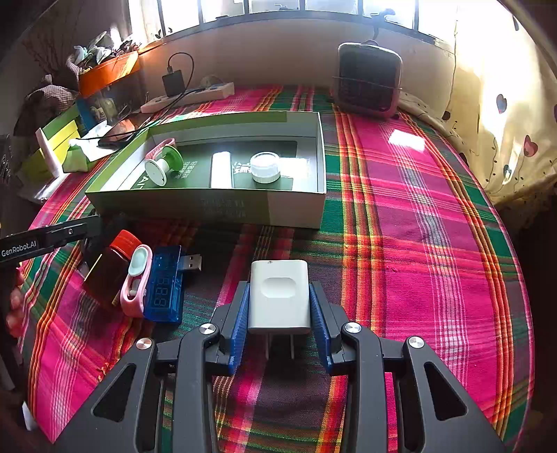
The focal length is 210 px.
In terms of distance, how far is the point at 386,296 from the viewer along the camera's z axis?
12.2 centimetres

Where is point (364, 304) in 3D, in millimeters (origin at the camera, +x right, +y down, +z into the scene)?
(54, 44, 121)

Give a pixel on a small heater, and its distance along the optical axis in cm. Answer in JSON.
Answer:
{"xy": [367, 79], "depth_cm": 26.0}

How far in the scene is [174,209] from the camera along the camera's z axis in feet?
0.529

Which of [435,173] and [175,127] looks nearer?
[435,173]

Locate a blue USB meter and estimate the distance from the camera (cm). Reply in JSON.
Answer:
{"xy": [164, 285], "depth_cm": 11.8}

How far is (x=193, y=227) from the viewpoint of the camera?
166 mm

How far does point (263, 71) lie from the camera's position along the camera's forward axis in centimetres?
44.2

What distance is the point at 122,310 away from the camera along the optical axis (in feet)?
0.394

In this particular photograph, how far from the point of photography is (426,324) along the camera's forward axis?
106 millimetres

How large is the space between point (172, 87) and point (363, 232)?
21.79 inches

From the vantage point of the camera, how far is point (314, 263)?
142mm

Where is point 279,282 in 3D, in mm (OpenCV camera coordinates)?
(1, 26, 113)

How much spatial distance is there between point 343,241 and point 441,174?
189mm

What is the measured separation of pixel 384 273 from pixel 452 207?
13.0 cm

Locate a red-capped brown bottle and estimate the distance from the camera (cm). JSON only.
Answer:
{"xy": [111, 269], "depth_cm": 11.5}

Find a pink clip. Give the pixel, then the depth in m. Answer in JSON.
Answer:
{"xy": [135, 281], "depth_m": 0.117}

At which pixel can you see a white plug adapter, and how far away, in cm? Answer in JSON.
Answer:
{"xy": [279, 299], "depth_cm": 10.8}

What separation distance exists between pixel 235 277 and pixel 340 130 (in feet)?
0.815

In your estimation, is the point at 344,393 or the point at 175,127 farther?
the point at 175,127

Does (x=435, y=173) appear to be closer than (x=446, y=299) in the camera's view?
No

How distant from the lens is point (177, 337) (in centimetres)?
11.2

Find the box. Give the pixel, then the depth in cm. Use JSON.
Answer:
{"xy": [209, 206], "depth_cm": 15.3}
